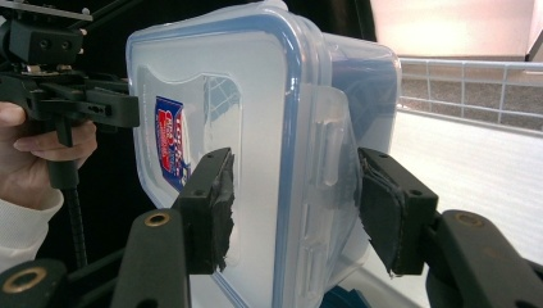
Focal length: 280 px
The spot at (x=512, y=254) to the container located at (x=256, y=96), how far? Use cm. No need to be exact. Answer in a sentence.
The actual distance between the spot at (x=512, y=254) and the container located at (x=256, y=96) is close to 7 cm.
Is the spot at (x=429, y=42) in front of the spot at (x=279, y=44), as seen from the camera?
nope
